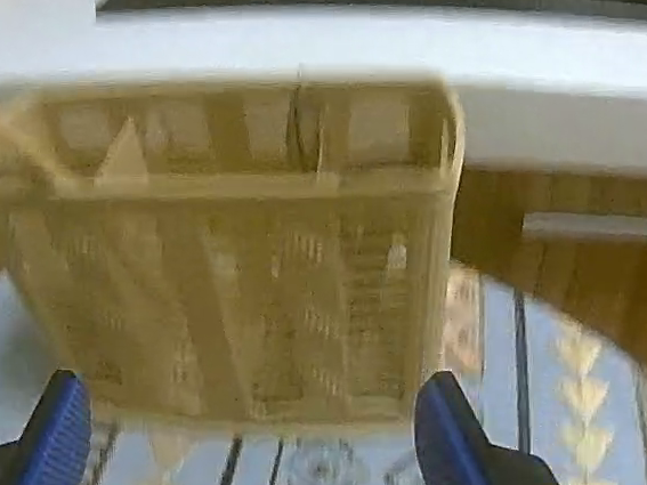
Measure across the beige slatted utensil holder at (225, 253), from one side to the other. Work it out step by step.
True size ≈ 15.4 cm
Edge pixels: (209, 85), (213, 426)
Apparent size = √((213 - 209)² + (426 - 85)²) = 341 px
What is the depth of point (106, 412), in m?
0.336
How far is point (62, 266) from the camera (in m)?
0.269
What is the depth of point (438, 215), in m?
0.225
